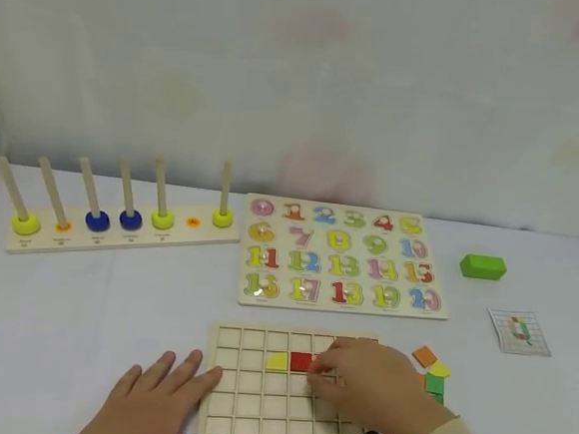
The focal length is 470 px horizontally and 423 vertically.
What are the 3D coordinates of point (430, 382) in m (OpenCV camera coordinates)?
(0.182, 0.237, 0.577)

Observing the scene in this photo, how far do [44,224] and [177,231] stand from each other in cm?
17.3

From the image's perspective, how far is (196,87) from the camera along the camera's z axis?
2.173 ft

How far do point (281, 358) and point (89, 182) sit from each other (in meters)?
0.33

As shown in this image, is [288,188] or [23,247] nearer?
[23,247]

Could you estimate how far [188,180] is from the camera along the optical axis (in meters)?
0.81

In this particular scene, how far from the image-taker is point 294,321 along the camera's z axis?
60.9 cm

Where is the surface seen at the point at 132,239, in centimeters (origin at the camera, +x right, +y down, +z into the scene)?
(-21.5, 3.5, 65.8)

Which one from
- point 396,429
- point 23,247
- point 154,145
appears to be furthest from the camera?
point 154,145

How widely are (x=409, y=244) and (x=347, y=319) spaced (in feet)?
0.66

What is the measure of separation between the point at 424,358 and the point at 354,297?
13.2 centimetres

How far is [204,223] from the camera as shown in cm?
69.8

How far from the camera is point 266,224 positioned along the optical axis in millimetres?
721

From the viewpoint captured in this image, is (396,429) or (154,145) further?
(154,145)

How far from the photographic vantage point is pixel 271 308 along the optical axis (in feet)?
2.03

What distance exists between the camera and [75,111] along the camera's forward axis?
710 millimetres

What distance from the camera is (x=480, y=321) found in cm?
66.4

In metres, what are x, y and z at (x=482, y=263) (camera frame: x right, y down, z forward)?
(0.309, 0.082, 0.724)

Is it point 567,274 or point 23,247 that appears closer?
point 23,247

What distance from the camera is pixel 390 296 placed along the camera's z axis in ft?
2.18

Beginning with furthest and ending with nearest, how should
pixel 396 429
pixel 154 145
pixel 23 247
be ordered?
pixel 154 145 → pixel 23 247 → pixel 396 429

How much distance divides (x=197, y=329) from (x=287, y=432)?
17.1cm

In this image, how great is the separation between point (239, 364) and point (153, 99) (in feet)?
1.38
